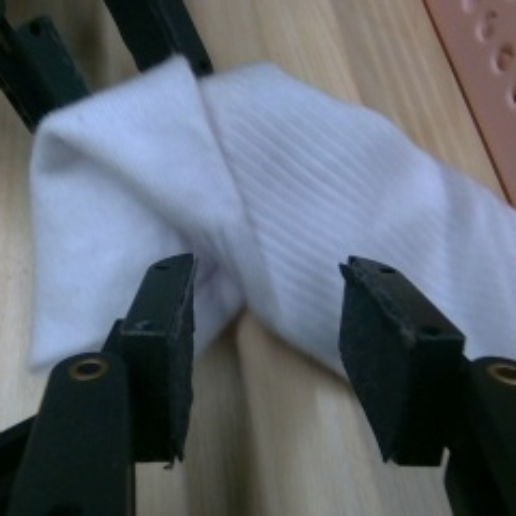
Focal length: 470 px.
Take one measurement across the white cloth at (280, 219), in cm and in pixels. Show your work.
Physical span ≈ 5.8 cm
Edge pixels: (279, 333), (283, 73)
Apparent span = √((283 - 279)² + (333 - 73)²) = 260 px
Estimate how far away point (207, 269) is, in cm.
9.8
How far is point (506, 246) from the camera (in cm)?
11.5
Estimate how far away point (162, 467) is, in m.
0.107
